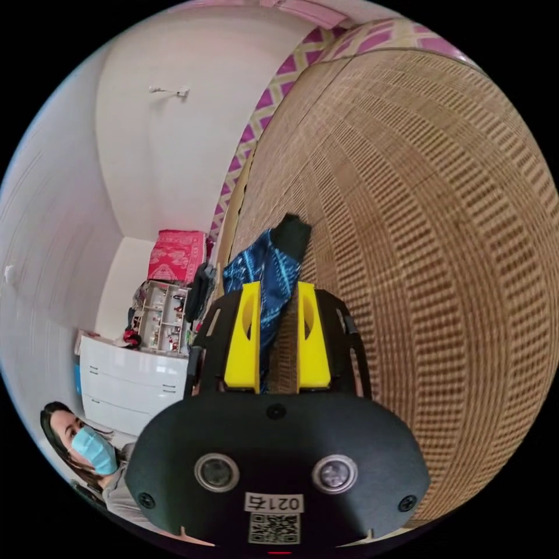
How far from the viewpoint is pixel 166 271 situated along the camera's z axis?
8.240 feet

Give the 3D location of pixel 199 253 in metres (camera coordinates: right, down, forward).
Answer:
(-1.501, -0.598, 2.739)

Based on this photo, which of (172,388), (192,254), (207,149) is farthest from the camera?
(192,254)

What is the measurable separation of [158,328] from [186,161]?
2773mm

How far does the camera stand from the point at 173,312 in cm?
270.5

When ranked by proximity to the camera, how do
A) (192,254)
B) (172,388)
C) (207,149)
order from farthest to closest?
(192,254) > (172,388) > (207,149)

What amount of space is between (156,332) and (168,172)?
265.6 centimetres

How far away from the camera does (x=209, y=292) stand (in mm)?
1035

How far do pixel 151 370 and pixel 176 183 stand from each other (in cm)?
273.5

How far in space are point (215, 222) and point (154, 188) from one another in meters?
1.161

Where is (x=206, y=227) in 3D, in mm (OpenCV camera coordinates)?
(-1372, -1047, 2697)

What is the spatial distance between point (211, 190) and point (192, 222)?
2.837 feet

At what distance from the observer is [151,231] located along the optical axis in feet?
8.657

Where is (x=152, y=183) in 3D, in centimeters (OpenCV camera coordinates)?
(-182.3, -143.8, 161.6)

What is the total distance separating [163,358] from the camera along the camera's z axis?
2.002 m

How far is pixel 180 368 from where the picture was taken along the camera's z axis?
208.9 centimetres

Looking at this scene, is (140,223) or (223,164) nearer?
(223,164)

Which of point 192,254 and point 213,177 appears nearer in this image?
point 213,177

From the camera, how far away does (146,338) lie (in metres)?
2.366

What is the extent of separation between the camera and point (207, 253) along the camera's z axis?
2.930 meters

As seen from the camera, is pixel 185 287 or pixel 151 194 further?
pixel 185 287

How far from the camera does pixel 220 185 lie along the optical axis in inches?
73.28

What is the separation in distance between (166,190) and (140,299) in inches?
77.02
